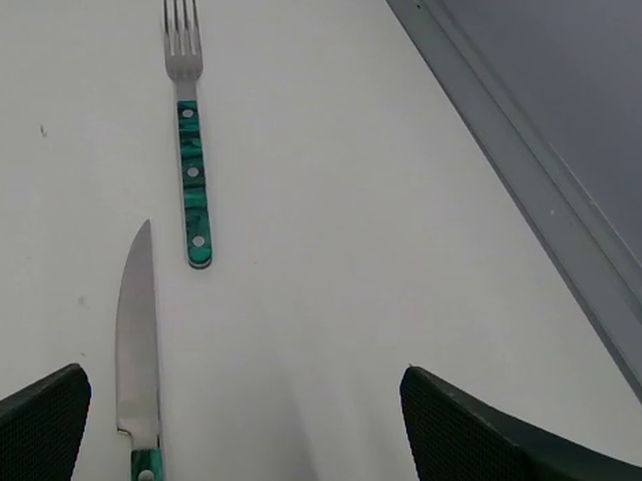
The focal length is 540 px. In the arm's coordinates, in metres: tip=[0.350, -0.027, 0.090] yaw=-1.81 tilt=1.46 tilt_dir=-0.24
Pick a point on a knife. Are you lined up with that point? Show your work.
Knife: at (136, 379)
Where the gripper would land if lowered straight down: (238, 470)
Gap right in the image ≈ -0.042 m
Gap up in the image ≈ 0.035 m
Image right, in the arm's axes = (cos(yaw), sin(yaw)) = (cos(-1.81), sin(-1.81)) = (-0.237, -0.972)
Image up, in the arm's axes = (-sin(yaw), cos(yaw)) = (0.972, -0.237)
Move = gap right × image right + gap up × image up = -0.042 × (-0.237, -0.972) + 0.035 × (0.972, -0.237) = (0.044, 0.033) m
Target = tip + move = (0.350, -0.027) + (0.044, 0.033) = (0.394, 0.006) m
Distance to move = √(0.044² + 0.033²) = 0.055 m
Lined up (within 0.02 m)? 0.055 ≥ 0.02, so no
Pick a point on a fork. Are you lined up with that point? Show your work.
Fork: at (183, 52)
Where the gripper would land if lowered straight down: (238, 470)
Gap right in the image ≈ -0.041 m
Gap up in the image ≈ 0.267 m
Image right, in the arm's axes = (cos(yaw), sin(yaw)) = (cos(-1.81), sin(-1.81)) = (-0.237, -0.972)
Image up, in the arm's axes = (-sin(yaw), cos(yaw)) = (0.972, -0.237)
Move = gap right × image right + gap up × image up = -0.041 × (-0.237, -0.972) + 0.267 × (0.972, -0.237) = (0.269, -0.023) m
Target = tip + move = (0.350, -0.027) + (0.269, -0.023) = (0.619, -0.050) m
Distance to move = √(0.269² + (-0.023)²) = 0.270 m
Lined up (within 0.02 m)? 0.270 ≥ 0.02, so no
